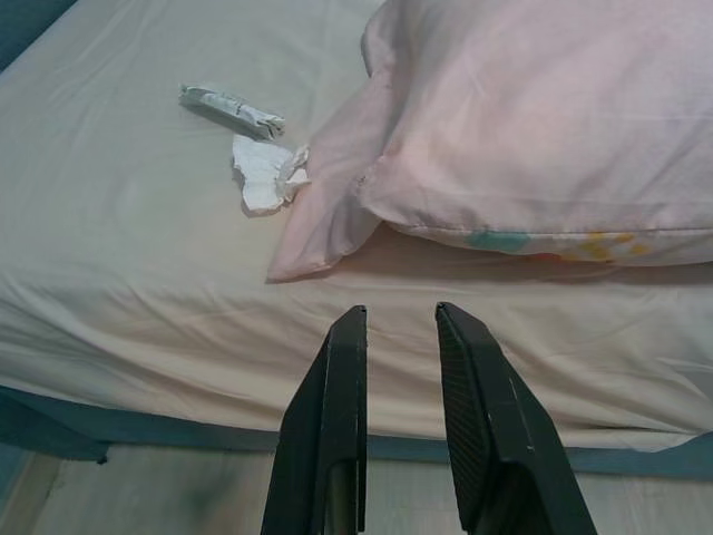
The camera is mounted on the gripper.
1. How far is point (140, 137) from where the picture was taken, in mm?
462
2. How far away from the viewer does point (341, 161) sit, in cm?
38.8
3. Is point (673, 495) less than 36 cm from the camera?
No.
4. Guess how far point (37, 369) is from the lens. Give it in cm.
41.8
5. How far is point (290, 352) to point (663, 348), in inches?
10.5
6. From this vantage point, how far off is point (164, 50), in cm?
59.4
